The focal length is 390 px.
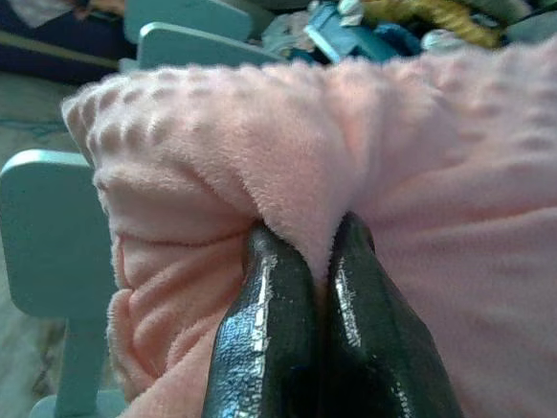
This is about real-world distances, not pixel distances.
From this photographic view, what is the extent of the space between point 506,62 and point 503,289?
10.8 cm

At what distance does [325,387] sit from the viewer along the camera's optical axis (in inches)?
2.50

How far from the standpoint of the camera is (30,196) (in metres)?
0.316

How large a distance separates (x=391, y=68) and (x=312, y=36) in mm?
1026

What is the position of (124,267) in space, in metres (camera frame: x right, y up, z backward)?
(-0.052, -0.019, -0.131)

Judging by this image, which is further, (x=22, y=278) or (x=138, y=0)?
(x=138, y=0)

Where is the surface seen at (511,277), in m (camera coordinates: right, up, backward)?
(0.059, -0.017, -0.097)

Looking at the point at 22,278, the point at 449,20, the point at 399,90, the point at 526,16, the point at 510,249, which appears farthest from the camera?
the point at 449,20

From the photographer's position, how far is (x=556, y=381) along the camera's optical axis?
8.5cm

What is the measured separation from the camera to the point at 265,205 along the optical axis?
0.078 m

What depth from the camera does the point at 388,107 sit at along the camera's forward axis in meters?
0.114

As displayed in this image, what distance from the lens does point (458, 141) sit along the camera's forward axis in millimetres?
120

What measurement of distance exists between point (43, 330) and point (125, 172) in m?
0.938

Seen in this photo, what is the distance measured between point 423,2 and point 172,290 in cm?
103.8

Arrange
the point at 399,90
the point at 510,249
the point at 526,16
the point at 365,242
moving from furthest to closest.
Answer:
the point at 526,16, the point at 399,90, the point at 510,249, the point at 365,242

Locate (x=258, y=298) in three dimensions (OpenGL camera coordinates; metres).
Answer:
(-0.003, -0.015, -0.064)

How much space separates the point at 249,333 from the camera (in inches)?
2.38

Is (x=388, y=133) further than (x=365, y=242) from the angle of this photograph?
Yes

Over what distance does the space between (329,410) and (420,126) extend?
85 mm

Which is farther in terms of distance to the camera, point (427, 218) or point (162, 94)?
point (162, 94)

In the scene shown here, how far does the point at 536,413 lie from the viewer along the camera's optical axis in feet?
0.272

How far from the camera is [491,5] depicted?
0.864 metres

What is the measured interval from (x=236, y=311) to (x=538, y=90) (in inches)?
5.56
